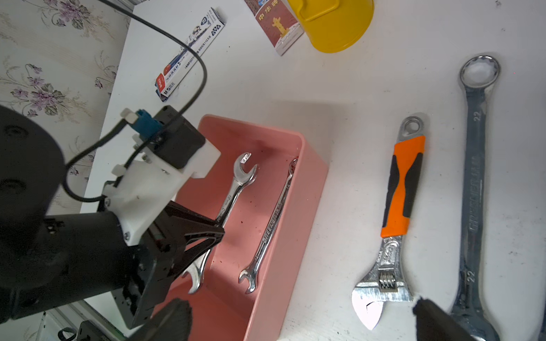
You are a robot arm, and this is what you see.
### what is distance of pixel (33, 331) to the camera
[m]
0.61 metres

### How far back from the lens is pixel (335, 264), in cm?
25 centimetres

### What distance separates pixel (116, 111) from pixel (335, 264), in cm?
65 centimetres

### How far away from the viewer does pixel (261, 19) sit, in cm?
39 centimetres

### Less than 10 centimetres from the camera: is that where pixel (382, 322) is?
No

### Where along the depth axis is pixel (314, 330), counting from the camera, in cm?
25 centimetres

